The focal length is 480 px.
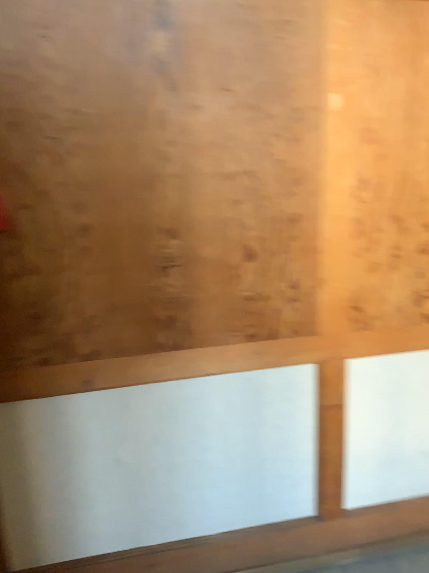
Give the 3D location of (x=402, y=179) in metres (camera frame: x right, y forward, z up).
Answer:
(0.66, 1.67, 0.36)

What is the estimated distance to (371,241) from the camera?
1698 millimetres

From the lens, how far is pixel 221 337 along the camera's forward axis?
1.65 meters

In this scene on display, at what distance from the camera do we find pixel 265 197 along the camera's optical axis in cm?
157

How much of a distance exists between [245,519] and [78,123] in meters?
1.56

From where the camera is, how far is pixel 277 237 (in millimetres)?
1612

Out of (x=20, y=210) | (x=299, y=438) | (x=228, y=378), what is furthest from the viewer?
(x=299, y=438)

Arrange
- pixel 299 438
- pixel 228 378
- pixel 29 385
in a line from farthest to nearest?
pixel 299 438 > pixel 228 378 > pixel 29 385

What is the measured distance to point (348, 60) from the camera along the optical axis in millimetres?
1543

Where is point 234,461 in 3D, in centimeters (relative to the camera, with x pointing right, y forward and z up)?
(8, 180, -68)

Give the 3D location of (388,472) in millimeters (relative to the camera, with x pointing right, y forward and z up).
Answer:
(724, 1966, -792)

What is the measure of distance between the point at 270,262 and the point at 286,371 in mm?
426

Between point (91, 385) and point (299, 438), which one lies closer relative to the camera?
point (91, 385)

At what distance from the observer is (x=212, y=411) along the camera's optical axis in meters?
1.73

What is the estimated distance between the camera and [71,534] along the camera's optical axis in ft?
5.62

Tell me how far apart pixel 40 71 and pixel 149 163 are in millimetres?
395

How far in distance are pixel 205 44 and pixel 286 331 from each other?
3.19 feet

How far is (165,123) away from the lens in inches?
57.4

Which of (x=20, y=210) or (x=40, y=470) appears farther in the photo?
(x=40, y=470)

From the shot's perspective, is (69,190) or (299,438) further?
(299,438)

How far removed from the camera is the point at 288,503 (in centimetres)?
189

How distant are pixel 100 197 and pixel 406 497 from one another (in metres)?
1.73

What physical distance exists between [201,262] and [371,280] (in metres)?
0.63
